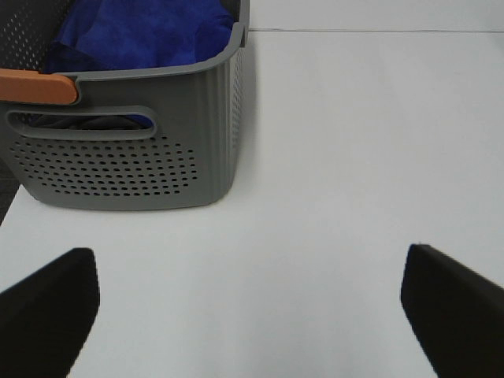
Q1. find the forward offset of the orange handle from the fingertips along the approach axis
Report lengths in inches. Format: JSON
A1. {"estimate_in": 7.3}

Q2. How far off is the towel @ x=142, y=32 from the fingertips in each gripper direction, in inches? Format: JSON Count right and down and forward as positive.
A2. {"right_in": -5.1, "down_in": -2.4, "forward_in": 16.6}

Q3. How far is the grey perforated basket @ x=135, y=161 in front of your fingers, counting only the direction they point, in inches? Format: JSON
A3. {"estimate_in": 9.4}

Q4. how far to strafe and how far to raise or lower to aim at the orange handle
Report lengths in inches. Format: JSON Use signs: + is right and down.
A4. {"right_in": -6.0, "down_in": -1.2}

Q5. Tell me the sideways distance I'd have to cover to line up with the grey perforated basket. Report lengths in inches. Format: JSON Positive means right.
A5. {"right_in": -4.1}

